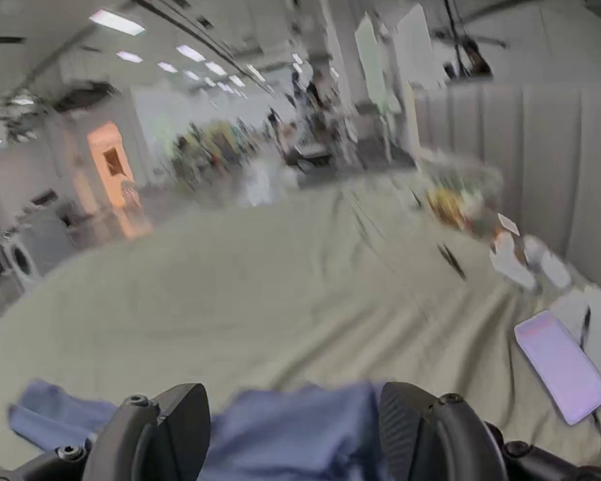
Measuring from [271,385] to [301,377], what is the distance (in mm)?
44

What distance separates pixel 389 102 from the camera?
3.342 m

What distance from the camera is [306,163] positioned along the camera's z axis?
3.974m

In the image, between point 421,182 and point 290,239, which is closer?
point 290,239

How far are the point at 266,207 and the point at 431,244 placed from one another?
68.2cm

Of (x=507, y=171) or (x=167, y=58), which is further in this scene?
(x=167, y=58)

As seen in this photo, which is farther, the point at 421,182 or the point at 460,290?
the point at 421,182

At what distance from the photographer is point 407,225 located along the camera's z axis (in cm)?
68.0

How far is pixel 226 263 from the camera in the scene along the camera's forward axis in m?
0.705

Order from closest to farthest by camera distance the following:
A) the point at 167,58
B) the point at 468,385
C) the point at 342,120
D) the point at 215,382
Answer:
the point at 468,385
the point at 215,382
the point at 342,120
the point at 167,58

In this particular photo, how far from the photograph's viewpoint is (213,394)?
0.337 meters

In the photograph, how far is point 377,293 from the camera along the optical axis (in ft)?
1.550

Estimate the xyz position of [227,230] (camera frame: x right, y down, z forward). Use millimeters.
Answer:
(-258, -37, 944)

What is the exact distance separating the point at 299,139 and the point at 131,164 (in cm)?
496.2

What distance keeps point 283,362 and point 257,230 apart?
56.1 centimetres

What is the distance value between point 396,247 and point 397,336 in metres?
0.267

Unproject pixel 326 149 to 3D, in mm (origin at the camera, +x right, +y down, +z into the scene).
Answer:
(390, -1374, 3967)

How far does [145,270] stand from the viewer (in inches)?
31.51

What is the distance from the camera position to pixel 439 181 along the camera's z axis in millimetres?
574

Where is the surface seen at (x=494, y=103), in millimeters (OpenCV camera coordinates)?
(476, -353, 517)

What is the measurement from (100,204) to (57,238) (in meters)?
5.043

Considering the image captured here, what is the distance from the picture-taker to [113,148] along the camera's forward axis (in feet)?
19.524

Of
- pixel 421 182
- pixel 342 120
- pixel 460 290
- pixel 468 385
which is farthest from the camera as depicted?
pixel 342 120
